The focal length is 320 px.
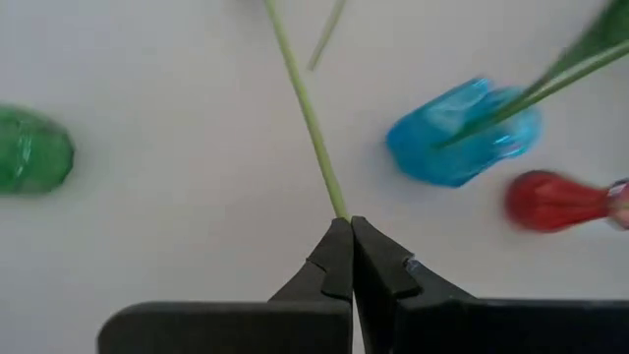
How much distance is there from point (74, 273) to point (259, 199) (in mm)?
159

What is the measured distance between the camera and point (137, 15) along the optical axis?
26.8 cm

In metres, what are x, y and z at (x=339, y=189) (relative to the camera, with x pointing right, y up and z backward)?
(0.022, -0.009, -0.312)

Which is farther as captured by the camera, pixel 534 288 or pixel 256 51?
pixel 534 288

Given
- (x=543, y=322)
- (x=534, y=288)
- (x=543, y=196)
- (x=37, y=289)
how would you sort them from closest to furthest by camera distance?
(x=543, y=322) < (x=37, y=289) < (x=543, y=196) < (x=534, y=288)

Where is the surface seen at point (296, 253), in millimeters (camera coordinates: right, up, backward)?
(-19, -69, -299)

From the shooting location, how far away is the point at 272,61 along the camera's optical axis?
0.976 ft

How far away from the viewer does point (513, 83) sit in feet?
1.188

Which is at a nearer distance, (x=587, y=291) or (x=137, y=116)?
(x=137, y=116)

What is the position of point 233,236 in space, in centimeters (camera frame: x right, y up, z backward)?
(-7.5, -5.0, -28.5)

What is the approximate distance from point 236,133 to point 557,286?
41.1 cm

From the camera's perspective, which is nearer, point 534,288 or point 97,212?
point 97,212

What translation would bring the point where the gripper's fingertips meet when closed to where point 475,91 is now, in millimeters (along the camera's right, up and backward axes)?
(110, 86, -131)

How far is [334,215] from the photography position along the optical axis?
31.1cm

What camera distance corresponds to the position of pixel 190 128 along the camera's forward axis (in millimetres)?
278

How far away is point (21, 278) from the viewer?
0.243 m

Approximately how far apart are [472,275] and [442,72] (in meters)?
0.225

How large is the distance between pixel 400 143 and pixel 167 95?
20.8 cm

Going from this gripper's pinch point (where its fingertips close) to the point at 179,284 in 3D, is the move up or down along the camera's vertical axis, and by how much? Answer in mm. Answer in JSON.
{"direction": "down", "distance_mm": 71}

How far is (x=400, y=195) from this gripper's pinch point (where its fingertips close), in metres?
0.232

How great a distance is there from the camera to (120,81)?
0.867 ft

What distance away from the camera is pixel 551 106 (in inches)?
14.74

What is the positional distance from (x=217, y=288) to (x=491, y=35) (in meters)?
0.393

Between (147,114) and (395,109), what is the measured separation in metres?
0.233

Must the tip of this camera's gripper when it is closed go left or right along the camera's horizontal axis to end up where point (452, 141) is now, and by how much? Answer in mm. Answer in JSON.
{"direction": "right", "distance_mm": 90}

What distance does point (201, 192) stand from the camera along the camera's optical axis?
279 mm

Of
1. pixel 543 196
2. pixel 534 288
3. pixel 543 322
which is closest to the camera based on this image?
pixel 543 322
